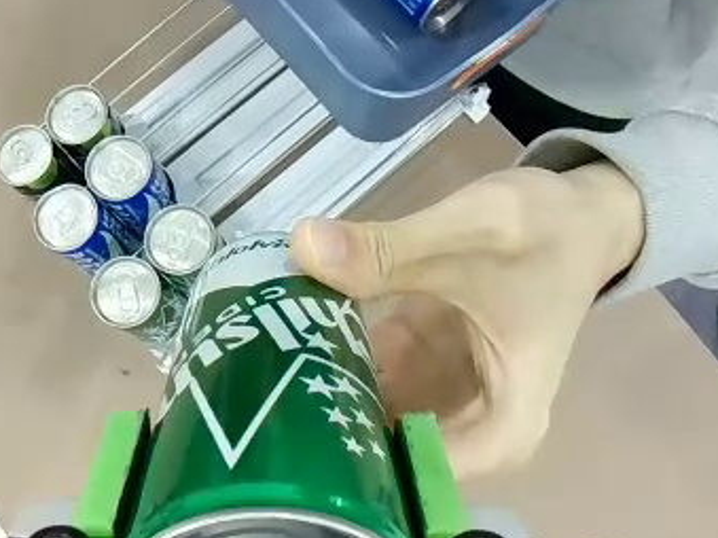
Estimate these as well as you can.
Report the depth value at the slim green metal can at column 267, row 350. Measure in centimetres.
13.8 centimetres
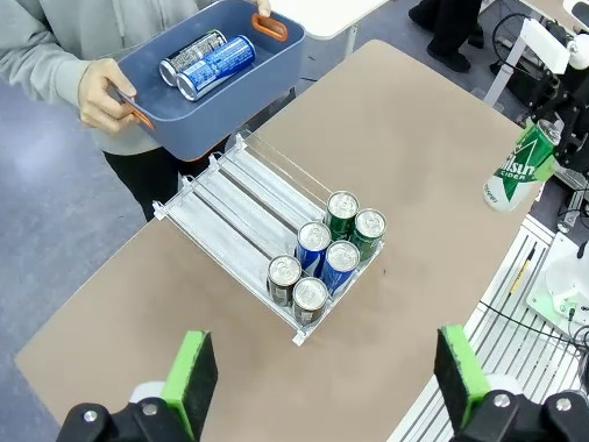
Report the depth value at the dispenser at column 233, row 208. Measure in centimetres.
81.5 centimetres
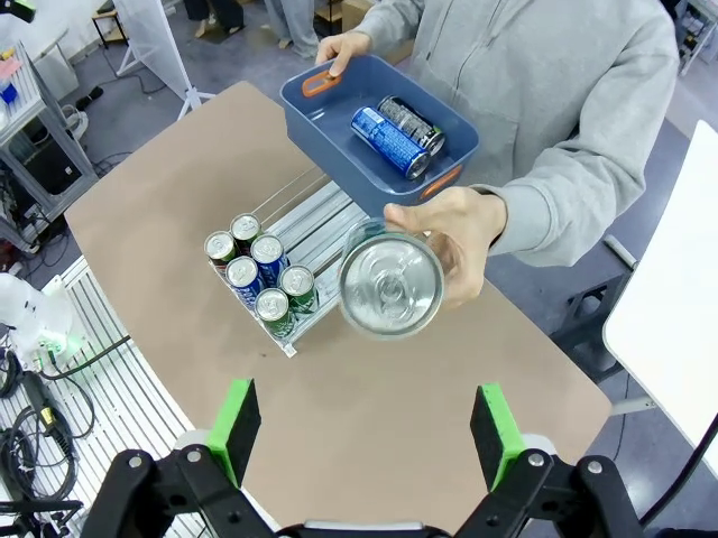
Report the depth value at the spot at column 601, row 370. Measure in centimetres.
156.7 centimetres
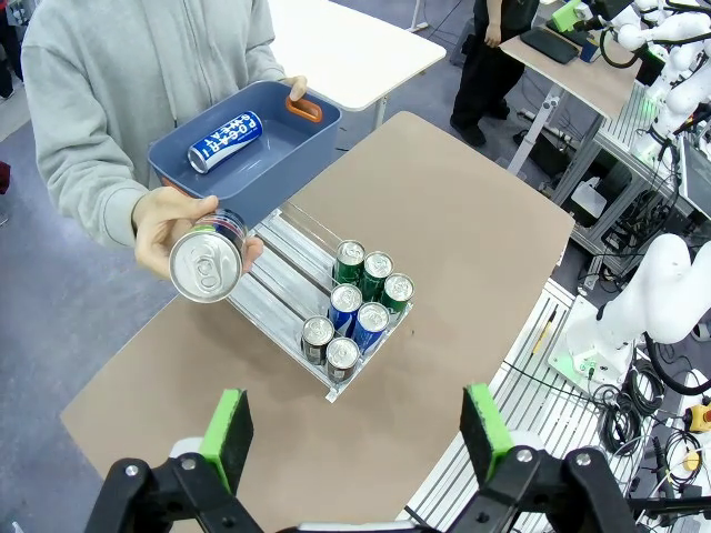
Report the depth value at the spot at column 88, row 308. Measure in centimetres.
158.1 centimetres
